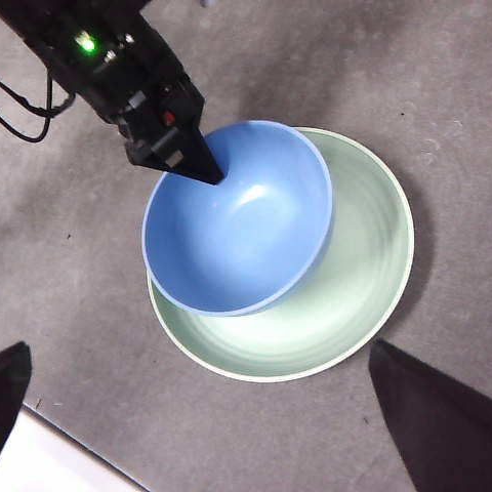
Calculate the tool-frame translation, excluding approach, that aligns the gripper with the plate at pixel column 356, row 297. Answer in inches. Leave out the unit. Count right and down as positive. 4.2, 3.0
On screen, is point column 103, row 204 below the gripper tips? no
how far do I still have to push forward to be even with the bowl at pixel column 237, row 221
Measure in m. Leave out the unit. 0.236
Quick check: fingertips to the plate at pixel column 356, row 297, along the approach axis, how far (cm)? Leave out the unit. 17.8
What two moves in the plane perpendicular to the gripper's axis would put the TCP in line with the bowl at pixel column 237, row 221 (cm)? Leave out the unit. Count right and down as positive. 2.9, 4.1
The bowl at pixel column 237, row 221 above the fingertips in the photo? yes
